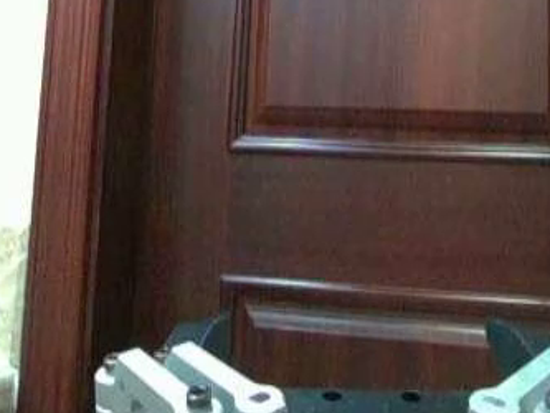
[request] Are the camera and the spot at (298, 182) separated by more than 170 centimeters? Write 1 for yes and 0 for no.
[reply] 0
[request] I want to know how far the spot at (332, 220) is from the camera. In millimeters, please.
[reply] 671
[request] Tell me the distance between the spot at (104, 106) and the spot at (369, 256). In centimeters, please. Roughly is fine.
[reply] 34
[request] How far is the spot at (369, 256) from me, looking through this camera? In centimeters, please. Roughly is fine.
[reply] 66
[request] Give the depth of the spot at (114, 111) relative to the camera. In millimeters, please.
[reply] 658
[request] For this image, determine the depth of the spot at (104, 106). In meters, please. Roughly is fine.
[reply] 0.64
